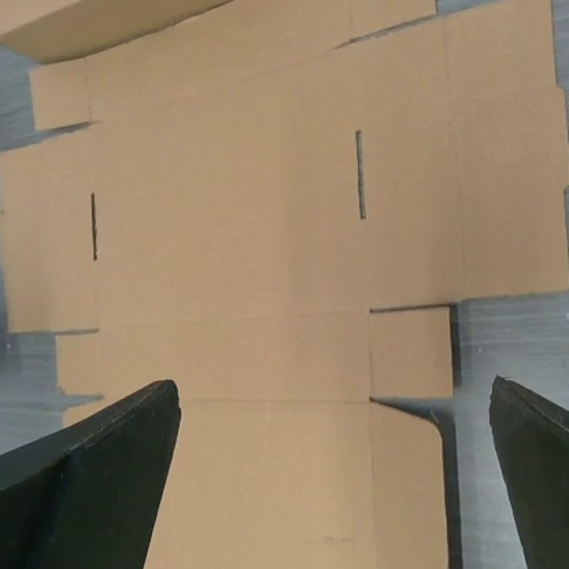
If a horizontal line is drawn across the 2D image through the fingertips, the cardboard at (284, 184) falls above it.
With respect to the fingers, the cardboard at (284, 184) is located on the left.
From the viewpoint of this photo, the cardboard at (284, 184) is 38.6 cm away.
